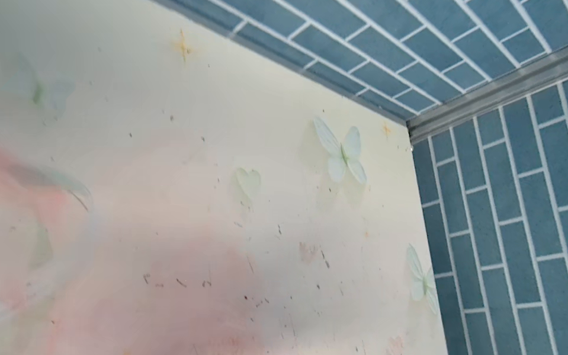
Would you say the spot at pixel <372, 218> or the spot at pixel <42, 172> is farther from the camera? In this photo, of the spot at pixel <372, 218> and the spot at pixel <42, 172>, the more distant one is the spot at pixel <372, 218>.
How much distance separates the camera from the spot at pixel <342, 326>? The spot at pixel <342, 326> lies at roughly 45.1 centimeters from the camera.
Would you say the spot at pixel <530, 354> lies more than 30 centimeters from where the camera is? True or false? true
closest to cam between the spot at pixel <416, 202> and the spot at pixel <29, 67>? Comparing how far the spot at pixel <416, 202> and the spot at pixel <29, 67> are from the camera, the nearer is the spot at pixel <29, 67>.
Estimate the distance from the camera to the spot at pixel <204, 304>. Measured from the camera, the spot at pixel <204, 304> is 33.1 centimeters away.
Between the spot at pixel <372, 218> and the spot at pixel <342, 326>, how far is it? The distance separating the spot at pixel <342, 326> and the spot at pixel <372, 218> is roughly 16.5 centimeters.
